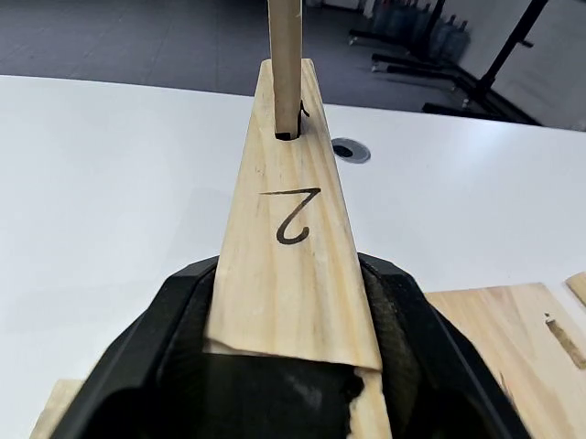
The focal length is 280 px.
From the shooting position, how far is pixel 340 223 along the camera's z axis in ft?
0.29

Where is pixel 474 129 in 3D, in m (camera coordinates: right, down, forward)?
(0.311, -0.189, 0.477)

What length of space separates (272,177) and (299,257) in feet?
0.13

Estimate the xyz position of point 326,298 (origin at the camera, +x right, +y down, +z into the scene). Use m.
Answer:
(0.009, 0.015, 0.072)

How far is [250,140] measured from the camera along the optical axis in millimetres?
122

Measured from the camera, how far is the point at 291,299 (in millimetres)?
73

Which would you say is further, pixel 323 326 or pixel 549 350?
pixel 549 350

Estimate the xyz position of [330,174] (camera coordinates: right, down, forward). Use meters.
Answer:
(0.014, -0.025, 0.107)

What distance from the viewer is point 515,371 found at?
0.559ft

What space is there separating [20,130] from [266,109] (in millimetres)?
302

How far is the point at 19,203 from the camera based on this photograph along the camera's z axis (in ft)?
0.72

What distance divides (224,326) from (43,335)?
0.532 ft

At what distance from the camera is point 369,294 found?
78mm

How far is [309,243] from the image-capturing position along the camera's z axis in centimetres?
8.5

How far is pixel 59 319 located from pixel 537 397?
0.952 ft

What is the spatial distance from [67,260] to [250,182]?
6.81 inches

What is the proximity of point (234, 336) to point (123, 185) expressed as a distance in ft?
0.80

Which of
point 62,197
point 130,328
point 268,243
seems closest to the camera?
point 130,328

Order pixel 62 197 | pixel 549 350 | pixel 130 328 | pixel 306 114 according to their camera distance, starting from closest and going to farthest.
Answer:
1. pixel 130 328
2. pixel 306 114
3. pixel 549 350
4. pixel 62 197

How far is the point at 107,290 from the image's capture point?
0.19m

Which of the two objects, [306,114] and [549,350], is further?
[549,350]

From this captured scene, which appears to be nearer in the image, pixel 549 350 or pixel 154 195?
pixel 549 350

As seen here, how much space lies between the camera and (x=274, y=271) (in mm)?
79
